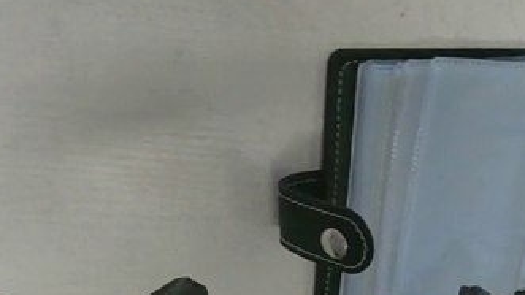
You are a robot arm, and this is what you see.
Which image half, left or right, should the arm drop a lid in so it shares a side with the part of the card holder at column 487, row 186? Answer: right
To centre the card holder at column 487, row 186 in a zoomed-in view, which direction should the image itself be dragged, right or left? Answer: left
